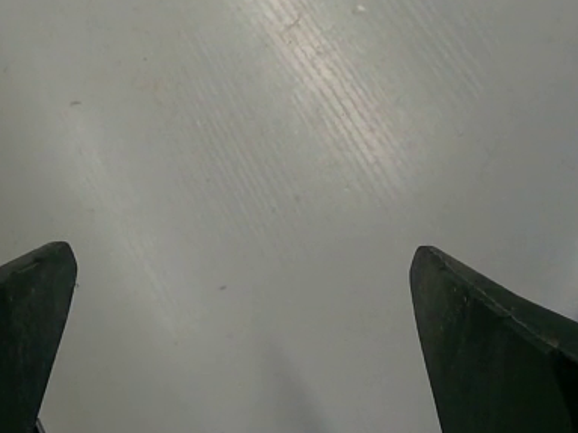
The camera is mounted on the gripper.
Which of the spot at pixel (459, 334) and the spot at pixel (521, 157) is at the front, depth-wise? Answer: The spot at pixel (459, 334)
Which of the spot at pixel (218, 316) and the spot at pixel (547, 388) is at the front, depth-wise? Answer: The spot at pixel (547, 388)
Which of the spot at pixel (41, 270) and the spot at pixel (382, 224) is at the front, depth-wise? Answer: The spot at pixel (41, 270)
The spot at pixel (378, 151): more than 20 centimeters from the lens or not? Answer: Yes
